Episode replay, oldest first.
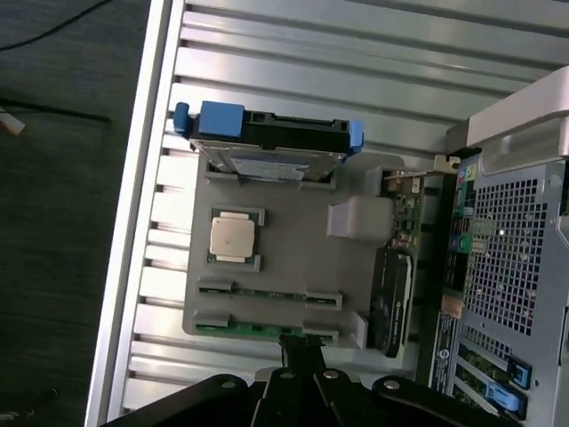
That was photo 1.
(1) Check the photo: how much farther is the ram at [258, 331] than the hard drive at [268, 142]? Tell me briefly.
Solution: Around 0.13 meters, I think.
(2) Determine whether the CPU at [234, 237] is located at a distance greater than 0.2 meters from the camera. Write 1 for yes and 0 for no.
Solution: 1
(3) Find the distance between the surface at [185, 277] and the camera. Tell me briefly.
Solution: I'd estimate 0.37 meters.
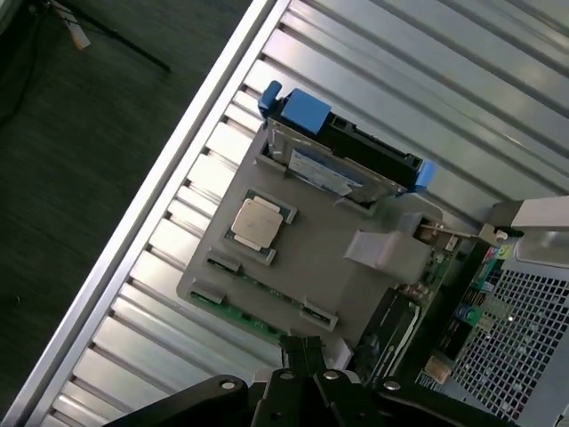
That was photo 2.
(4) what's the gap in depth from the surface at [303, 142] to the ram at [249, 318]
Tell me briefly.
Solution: Roughly 0.12 meters.
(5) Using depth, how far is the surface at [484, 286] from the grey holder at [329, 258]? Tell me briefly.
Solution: ~0.15 meters
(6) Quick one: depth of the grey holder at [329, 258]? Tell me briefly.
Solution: Maybe 0.37 meters.
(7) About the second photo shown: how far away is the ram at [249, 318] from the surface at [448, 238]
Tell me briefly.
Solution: roughly 0.20 meters
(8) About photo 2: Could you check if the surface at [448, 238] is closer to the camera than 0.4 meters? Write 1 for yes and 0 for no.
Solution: 1
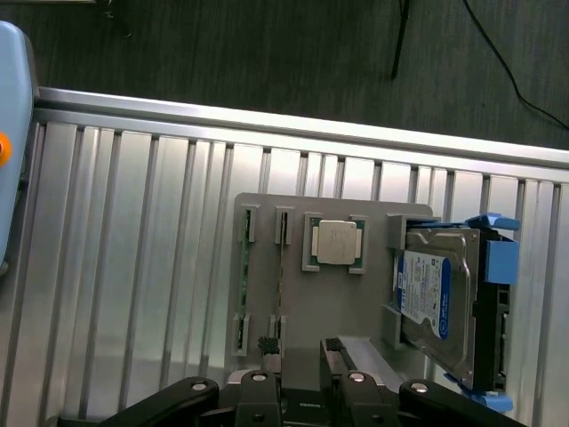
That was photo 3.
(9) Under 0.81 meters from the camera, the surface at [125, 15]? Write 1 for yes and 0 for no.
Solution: 0
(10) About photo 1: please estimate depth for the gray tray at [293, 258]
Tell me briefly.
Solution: Somewhere near 0.37 meters.
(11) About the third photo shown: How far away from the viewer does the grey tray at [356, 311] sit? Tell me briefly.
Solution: It's about 0.36 meters away.
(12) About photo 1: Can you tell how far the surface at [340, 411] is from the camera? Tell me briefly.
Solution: Around 0.08 meters.
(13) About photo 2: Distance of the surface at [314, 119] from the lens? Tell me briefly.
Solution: Its depth is about 0.22 meters.
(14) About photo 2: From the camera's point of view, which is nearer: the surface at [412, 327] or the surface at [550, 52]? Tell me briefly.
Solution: The surface at [412, 327] is the nearer one.
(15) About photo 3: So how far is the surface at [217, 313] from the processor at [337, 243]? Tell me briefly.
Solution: ~0.14 meters
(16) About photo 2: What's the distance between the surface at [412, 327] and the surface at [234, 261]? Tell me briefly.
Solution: Best guess: 0.18 meters.
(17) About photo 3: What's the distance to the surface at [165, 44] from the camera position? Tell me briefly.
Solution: Approximately 1.22 meters.
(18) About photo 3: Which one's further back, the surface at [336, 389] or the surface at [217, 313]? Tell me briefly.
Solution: I'd go with the surface at [217, 313].
